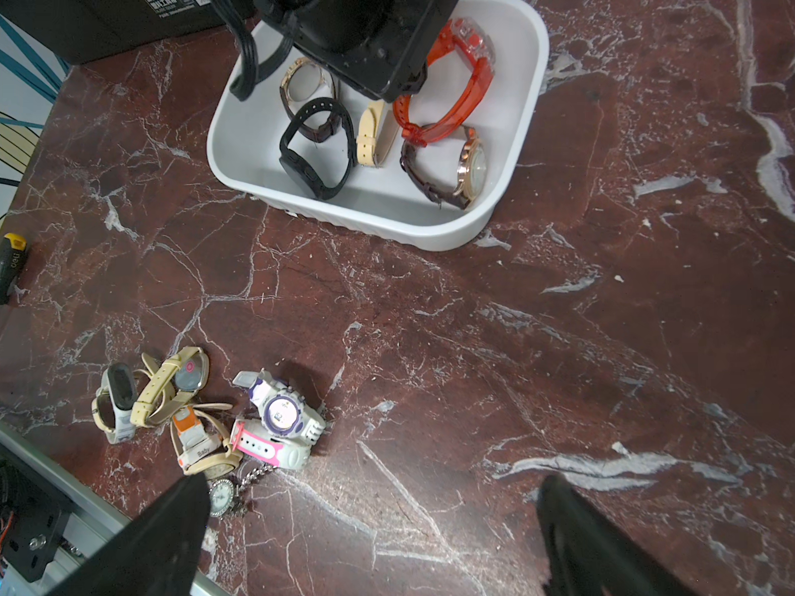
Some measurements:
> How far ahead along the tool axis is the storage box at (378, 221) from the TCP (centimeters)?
15.3 cm along the approach axis.
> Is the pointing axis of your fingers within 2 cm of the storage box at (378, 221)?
Nope
